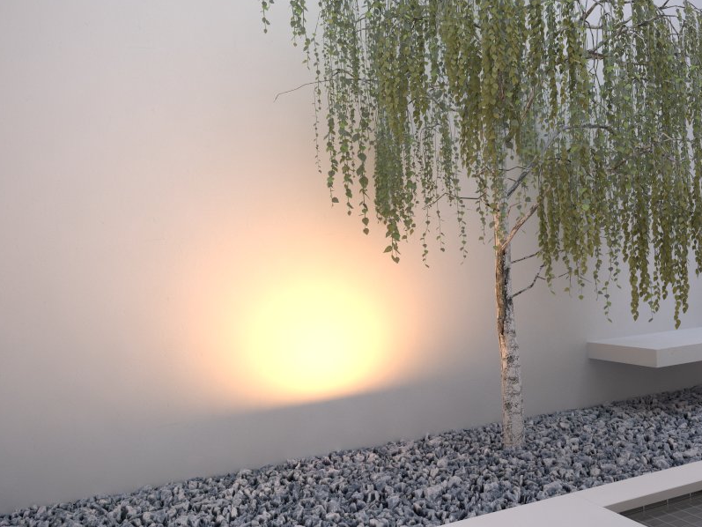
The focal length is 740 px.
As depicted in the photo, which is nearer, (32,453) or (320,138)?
(32,453)

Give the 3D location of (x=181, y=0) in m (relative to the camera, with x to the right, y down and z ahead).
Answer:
(-0.78, -1.22, 3.87)

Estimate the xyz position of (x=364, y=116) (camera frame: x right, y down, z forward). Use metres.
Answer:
(0.06, -0.71, 3.77)

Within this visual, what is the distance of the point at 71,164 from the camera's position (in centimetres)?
373

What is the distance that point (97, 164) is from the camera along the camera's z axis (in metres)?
3.75

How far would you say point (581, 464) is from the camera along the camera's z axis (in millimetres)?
3206

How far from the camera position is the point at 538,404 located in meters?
4.34

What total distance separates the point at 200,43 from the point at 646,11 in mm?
2102

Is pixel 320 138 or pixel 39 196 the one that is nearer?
pixel 39 196

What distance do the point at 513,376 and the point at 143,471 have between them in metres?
1.79

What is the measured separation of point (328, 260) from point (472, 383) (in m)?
1.09

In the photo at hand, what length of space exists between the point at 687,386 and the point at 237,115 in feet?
10.8

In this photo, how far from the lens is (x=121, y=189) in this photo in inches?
149

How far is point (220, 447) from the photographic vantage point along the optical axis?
12.6 feet

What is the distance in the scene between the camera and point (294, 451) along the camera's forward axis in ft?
12.9

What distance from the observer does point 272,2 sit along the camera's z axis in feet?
10.7

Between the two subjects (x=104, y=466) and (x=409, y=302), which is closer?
(x=104, y=466)

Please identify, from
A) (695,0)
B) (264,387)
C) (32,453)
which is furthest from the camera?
(695,0)

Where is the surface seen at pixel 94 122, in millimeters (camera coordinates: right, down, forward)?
(-1114, -621, 3754)

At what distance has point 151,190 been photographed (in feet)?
12.5

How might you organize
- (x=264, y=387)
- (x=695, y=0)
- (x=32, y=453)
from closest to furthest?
1. (x=32, y=453)
2. (x=264, y=387)
3. (x=695, y=0)

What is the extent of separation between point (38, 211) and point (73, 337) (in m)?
0.57

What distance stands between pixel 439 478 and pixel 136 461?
1435 millimetres
